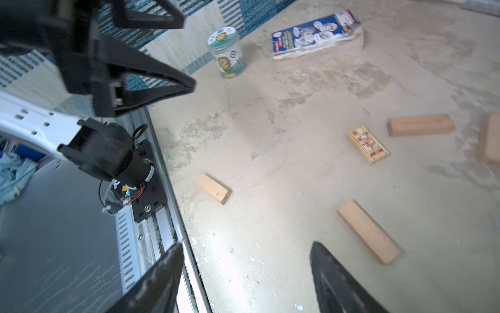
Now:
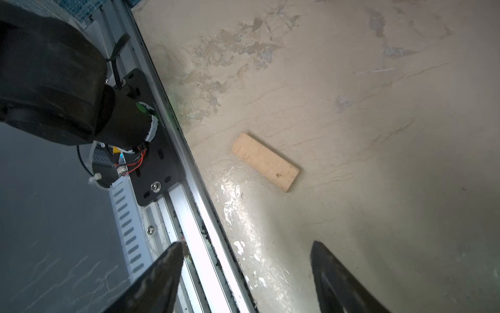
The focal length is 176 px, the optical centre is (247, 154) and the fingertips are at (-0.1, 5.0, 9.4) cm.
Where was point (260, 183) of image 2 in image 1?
[210, 201]
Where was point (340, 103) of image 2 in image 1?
[253, 156]
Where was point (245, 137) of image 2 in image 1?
[202, 175]
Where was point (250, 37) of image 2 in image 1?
[212, 123]
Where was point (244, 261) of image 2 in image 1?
[196, 249]
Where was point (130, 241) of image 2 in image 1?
[125, 247]
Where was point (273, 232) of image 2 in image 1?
[214, 228]
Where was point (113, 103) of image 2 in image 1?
[131, 159]
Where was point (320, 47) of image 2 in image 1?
[246, 128]
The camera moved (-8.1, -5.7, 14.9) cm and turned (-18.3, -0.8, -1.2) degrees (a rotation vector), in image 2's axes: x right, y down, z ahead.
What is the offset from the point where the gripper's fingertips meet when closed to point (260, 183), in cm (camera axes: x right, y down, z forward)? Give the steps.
Match in image 1: (210, 201)
Lens distortion: small
Without the rotation = (210, 201) rotated by (18.3, 0.8, 1.2) degrees = (213, 143)
Parallax in x = 213 - 260 = -47 px
Pixels from centre = 213 - 247 = -34 px
Depth = (focal length * move right - pixels from centre * move ahead) / parallax = (176 * (-8.1) - (-34) * 14.9) / (-47) = (-1425.6 - (-506.6)) / (-47) = -919 / (-47) = 19.6 cm
Right of the camera = (x - centre x) * depth / focal length = (260 - 247) * 19.6 / 176 = 1.4 cm
Down from the camera = (y - centre y) * depth / focal length = (183 - 154) * 19.6 / 176 = 3.2 cm
From the fingertips = (right, down, depth) - fingertips = (1.4, 3.2, 19.6) - (-0.1, 5.0, 9.4) = (1.5, -1.8, 10.2) cm
Between the fingers? no
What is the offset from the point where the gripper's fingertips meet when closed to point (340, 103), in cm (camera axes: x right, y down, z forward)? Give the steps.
Match in image 1: (253, 156)
Lens distortion: small
Without the rotation = (253, 156) rotated by (18.3, 0.8, 1.2) degrees = (256, 98)
Parallax in x = 256 - 340 = -84 px
Pixels from centre = 256 - 247 = 9 px
Depth = (focal length * move right - pixels from centre * move ahead) / parallax = (176 * (-8.1) - 9 * 14.9) / (-84) = (-1425.6 - 134.1) / (-84) = -1559.7 / (-84) = 18.6 cm
Right of the camera ~ 9.8 cm
Down from the camera ~ -4.9 cm
From the fingertips = (right, down, depth) - fingertips = (9.8, -4.9, 18.6) - (-0.1, 5.0, 9.4) = (9.9, -9.9, 9.2) cm
Between the fingers? no
